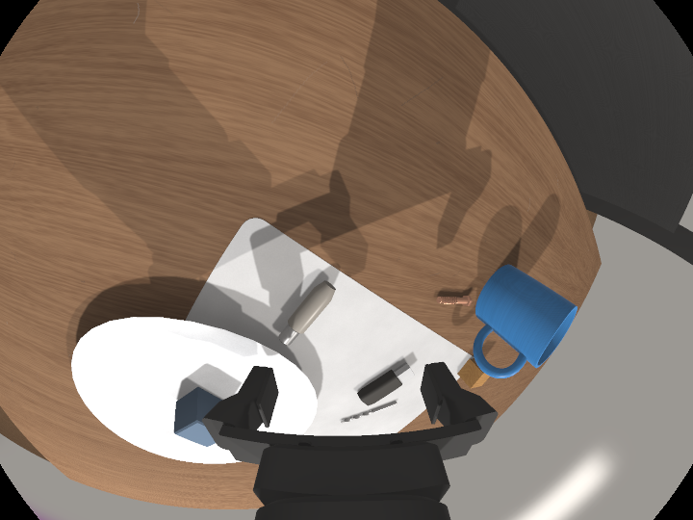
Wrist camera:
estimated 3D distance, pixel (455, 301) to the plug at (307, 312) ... 12.9 cm.
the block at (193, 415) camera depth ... 12.1 cm.
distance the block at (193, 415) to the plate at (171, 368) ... 3.5 cm.
